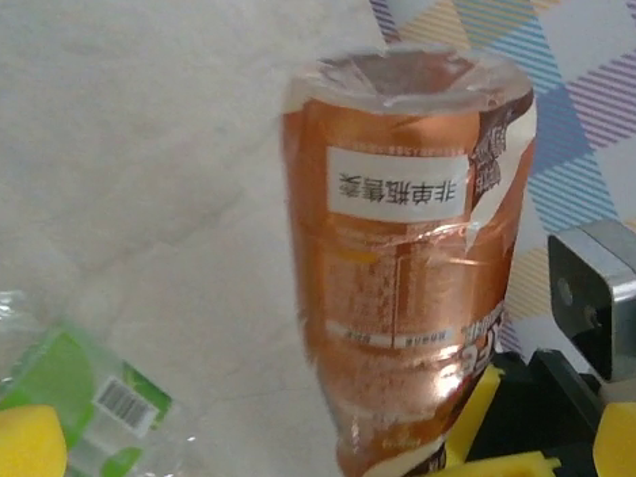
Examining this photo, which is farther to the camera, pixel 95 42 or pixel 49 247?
pixel 95 42

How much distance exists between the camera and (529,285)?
2.292 ft

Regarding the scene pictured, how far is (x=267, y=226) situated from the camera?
45.9cm

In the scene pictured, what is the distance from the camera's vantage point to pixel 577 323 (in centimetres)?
18.7

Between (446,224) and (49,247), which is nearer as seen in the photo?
(446,224)

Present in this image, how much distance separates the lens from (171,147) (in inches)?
16.31

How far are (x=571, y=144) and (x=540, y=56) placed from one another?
0.113 meters

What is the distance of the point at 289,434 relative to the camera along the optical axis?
1.352ft

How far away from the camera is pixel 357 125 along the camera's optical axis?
0.334 feet

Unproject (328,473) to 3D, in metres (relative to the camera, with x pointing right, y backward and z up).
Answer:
(0.009, -0.426, -0.188)

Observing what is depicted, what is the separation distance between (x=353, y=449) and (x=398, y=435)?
0.78 inches

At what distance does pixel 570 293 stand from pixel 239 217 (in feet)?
0.979

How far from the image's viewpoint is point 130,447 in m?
0.275

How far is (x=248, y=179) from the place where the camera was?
0.459 metres

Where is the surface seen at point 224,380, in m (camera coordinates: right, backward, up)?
(-0.068, -0.388, -0.103)

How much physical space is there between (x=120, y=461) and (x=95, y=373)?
4.6 cm

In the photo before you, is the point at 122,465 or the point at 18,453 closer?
the point at 18,453

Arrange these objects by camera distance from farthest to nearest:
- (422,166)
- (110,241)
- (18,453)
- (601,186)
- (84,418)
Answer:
(601,186) → (110,241) → (84,418) → (422,166) → (18,453)

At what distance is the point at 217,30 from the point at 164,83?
93mm

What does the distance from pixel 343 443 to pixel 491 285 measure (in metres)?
0.076

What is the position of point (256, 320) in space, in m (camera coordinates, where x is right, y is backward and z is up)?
(-0.048, -0.422, -0.065)

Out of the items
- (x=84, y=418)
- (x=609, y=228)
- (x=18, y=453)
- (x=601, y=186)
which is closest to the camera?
(x=18, y=453)

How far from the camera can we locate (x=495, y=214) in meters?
0.116
